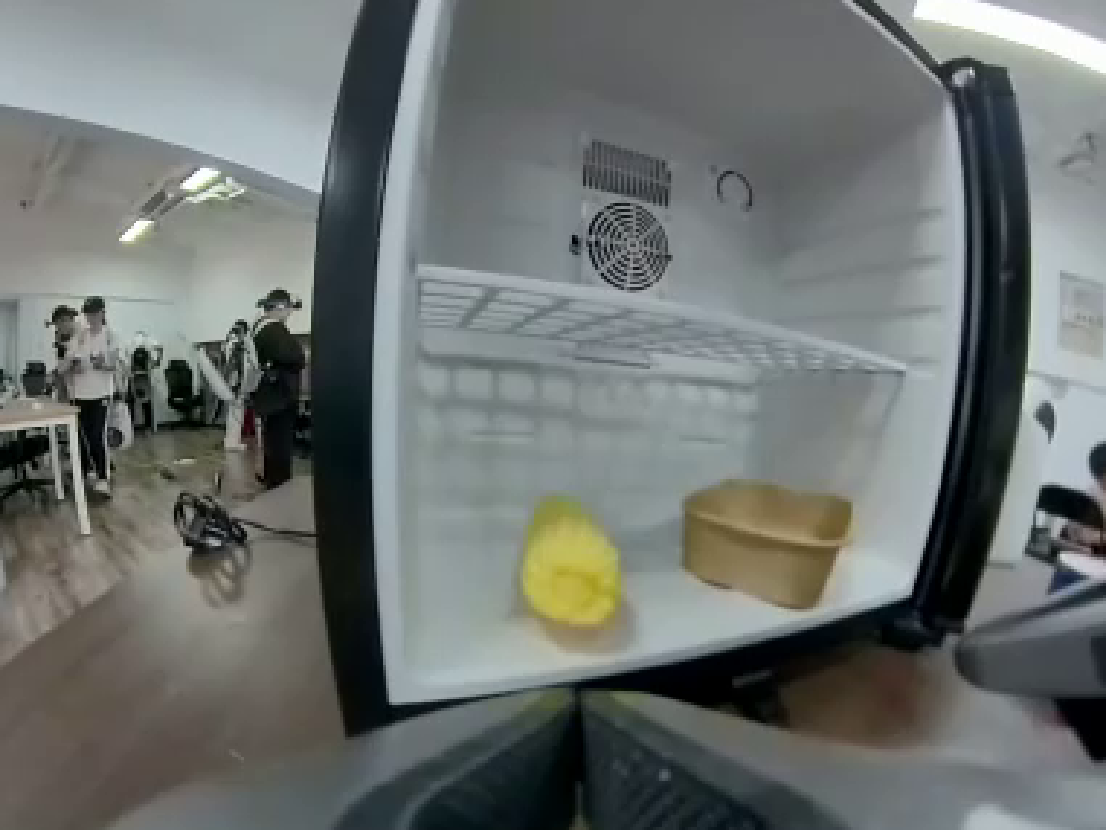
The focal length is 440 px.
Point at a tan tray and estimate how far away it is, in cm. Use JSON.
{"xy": [764, 544], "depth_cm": 25.3}
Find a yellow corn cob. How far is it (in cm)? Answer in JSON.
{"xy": [567, 567], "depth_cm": 19.4}
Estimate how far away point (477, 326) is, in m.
0.310
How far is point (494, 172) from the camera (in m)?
0.316
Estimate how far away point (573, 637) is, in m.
0.219
